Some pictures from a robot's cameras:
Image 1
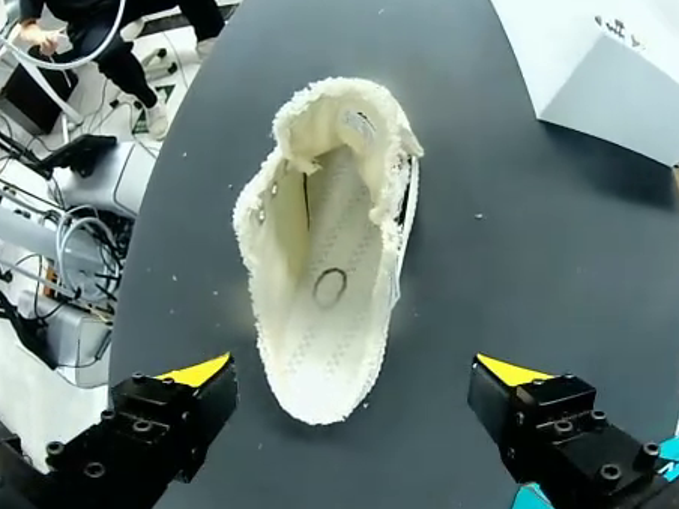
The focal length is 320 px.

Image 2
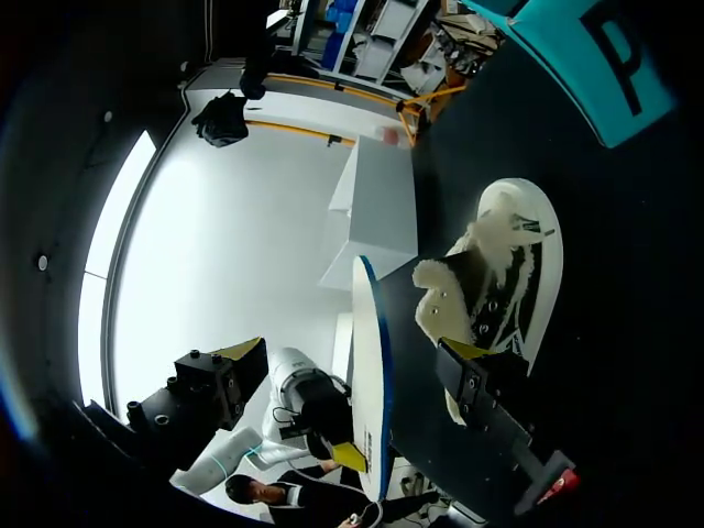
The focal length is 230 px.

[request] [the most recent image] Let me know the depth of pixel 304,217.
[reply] Depth: 165 centimeters.
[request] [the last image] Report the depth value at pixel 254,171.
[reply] Depth: 161 centimeters.
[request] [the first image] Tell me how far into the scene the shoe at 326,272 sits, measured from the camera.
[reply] About 23 centimeters from the camera.
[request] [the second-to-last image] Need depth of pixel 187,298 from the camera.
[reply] The camera is 24 centimeters from pixel 187,298.
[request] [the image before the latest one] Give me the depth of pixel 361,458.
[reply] Depth: 21 centimeters.
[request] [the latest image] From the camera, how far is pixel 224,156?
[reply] The camera is 158 centimeters from pixel 224,156.
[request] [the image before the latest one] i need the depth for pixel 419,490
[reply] 20 centimeters.
